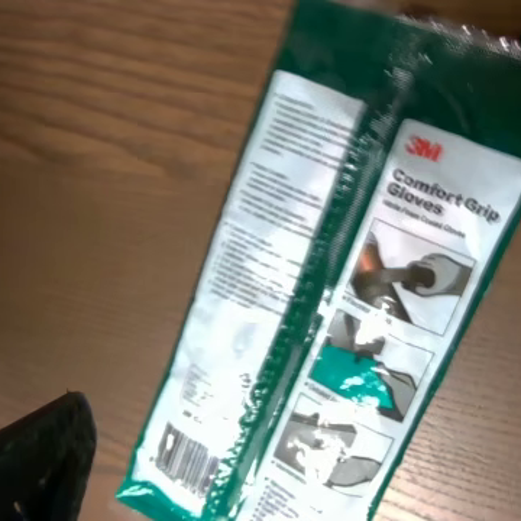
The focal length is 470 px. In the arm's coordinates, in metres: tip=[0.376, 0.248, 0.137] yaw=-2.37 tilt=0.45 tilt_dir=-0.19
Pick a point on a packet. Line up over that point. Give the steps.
Packet: pixel (414, 115)
Where the gripper would land: (396, 311)
Offset right in the image: about 0.008 m
Offset up in the image: about 0.094 m
Image right, in the arm's axes = (cos(yaw), sin(yaw)) = (cos(-2.37), sin(-2.37)) = (-0.717, -0.697)
Image up, in the arm's axes = (-sin(yaw), cos(yaw)) = (0.697, -0.717)
Move = offset right * image right + offset up * image up = 0.008 * (-0.717, -0.697) + 0.094 * (0.697, -0.717) = (0.060, -0.073) m
Goal = tip + move = (0.376, 0.248) + (0.060, -0.073) = (0.436, 0.175) m
Length of the move = sqrt(0.060^2 + (-0.073)^2) = 0.094 m
Lined up to begin with (within 0.02 m)? 0.094 >= 0.02, so no
